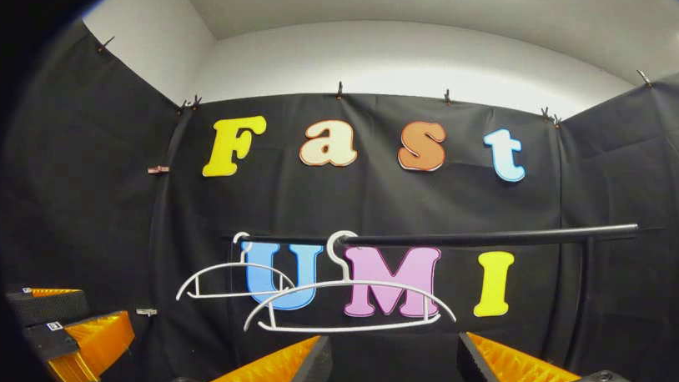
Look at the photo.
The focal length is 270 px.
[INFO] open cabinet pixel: not in frame
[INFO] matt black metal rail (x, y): (x=490, y=237)
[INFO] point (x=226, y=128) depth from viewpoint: 112.8 cm
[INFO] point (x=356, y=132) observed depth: 111.0 cm
